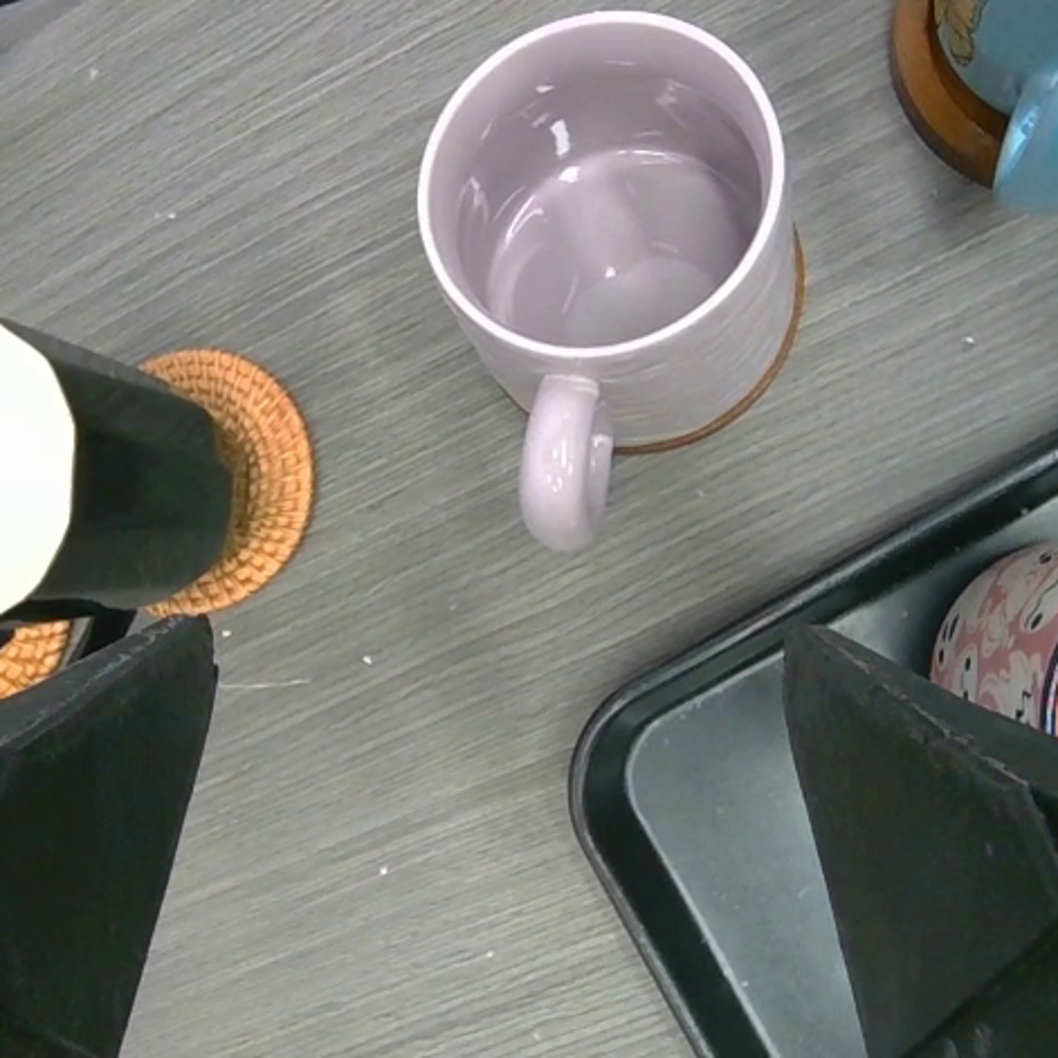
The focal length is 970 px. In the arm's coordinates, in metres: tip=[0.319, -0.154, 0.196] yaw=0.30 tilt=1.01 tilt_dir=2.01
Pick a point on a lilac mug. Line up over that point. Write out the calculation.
Lilac mug: at (607, 239)
Going straight down, the gripper lands at: (620, 643)
Gap right in the image ≈ 0.000 m
Gap up in the image ≈ 0.132 m
Image right, in the arm's axes = (cos(yaw), sin(yaw)) = (cos(0.30), sin(0.30)) = (0.955, 0.296)
Image up, in the arm's axes = (-sin(yaw), cos(yaw)) = (-0.296, 0.955)
Move = gap right × image right + gap up × image up = 0.000 × (0.955, 0.296) + 0.132 × (-0.296, 0.955) = (-0.039, 0.126) m
New position = tip + move = (0.319, -0.154) + (-0.039, 0.126) = (0.280, -0.028) m
Distance to move = √((-0.039)² + 0.126²) = 0.132 m
Lined up already (within 0.02 m)? 0.132 ≥ 0.02, so no
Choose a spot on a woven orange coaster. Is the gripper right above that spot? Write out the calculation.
Woven orange coaster: at (250, 407)
Going straight down, the gripper lands at: (620, 643)
Gap right in the image ≈ -0.132 m
Gap up in the image ≈ 0.086 m
Image right, in the arm's axes = (cos(yaw), sin(yaw)) = (cos(0.30), sin(0.30)) = (0.955, 0.296)
Image up, in the arm's axes = (-sin(yaw), cos(yaw)) = (-0.296, 0.955)
Move = gap right × image right + gap up × image up = -0.132 × (0.955, 0.296) + 0.086 × (-0.296, 0.955) = (-0.152, 0.043) m
New position = tip + move = (0.319, -0.154) + (-0.152, 0.043) = (0.167, -0.111) m
Distance to move = √((-0.152)² + 0.043²) = 0.158 m
Lined up (within 0.02 m)? 0.158 ≥ 0.02, so no
